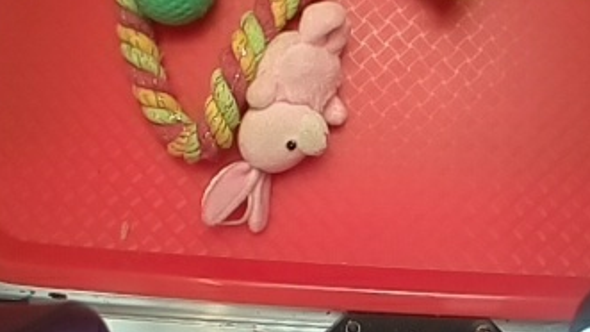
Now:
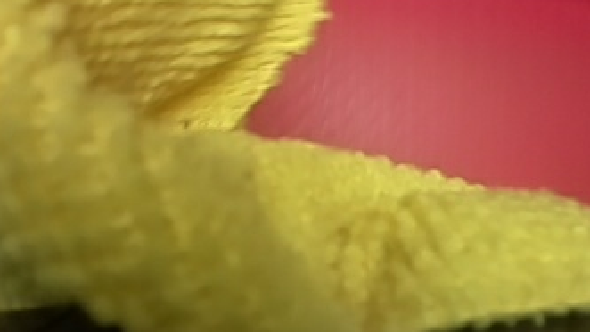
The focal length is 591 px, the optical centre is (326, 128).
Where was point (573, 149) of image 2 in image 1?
out of view
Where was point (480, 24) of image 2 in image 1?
out of view
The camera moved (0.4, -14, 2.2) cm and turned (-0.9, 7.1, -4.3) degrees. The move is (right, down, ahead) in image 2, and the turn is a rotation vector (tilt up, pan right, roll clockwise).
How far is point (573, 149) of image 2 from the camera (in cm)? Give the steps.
In image 1: out of view, so can't triangulate
Estimated depth ~ 28.9 cm
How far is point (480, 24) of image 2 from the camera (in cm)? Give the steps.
In image 1: out of view, so can't triangulate
Estimated depth ~ 28.7 cm
